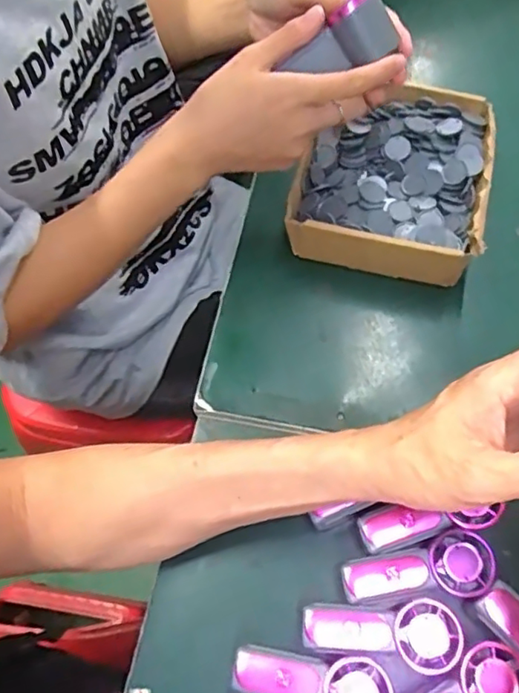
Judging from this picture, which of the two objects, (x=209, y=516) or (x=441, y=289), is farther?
(x=441, y=289)

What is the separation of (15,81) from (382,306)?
318 mm

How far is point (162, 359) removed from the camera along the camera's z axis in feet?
2.041

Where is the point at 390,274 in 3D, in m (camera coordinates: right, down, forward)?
(0.108, -0.060, 0.486)

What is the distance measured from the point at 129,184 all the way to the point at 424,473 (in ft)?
0.922

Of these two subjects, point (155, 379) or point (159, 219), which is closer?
point (159, 219)

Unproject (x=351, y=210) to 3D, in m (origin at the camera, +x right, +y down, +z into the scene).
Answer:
(0.076, -0.112, 0.481)

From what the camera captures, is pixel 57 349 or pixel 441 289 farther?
pixel 57 349

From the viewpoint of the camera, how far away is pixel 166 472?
0.384 m

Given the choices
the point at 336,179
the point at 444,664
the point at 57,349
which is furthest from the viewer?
the point at 57,349

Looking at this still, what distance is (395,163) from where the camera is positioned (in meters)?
0.513

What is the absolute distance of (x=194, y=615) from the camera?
41.0cm

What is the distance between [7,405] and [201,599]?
453 mm

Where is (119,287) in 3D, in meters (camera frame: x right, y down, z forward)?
(-0.141, -0.060, 0.590)

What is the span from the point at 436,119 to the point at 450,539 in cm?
34.7

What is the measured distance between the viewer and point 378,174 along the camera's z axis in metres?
0.505

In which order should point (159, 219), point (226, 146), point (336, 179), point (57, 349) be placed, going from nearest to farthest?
point (226, 146)
point (159, 219)
point (336, 179)
point (57, 349)

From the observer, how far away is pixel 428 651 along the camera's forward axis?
1.146ft

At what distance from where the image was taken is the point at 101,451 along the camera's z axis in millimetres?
410

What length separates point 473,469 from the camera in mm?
294

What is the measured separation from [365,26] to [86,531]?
15.40 inches

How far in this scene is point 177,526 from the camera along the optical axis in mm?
382

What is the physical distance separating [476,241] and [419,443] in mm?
194
